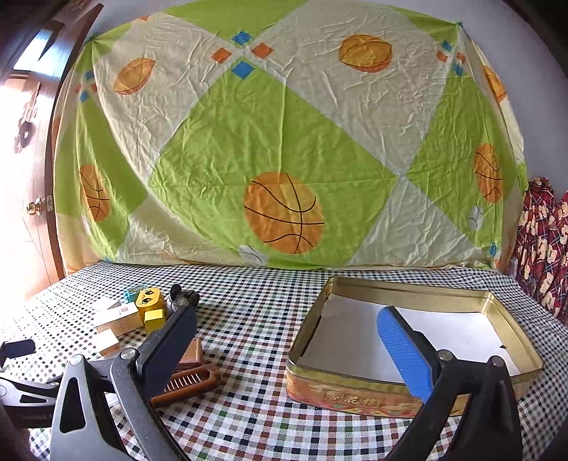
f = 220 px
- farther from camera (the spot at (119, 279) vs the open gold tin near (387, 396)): the spot at (119, 279)
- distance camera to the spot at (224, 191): 41 cm
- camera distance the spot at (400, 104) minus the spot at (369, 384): 22 cm
